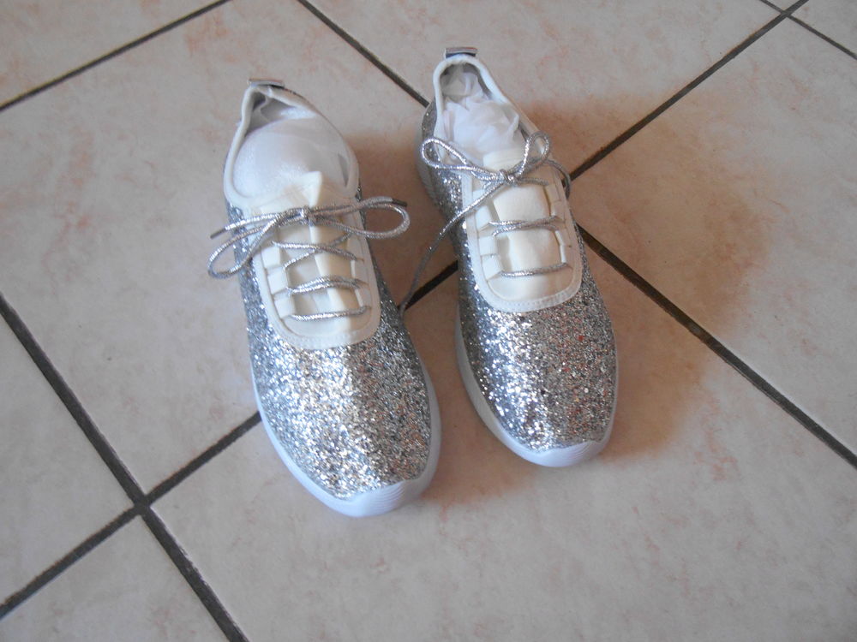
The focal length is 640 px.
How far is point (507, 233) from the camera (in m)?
0.355
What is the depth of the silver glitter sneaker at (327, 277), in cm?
38.1
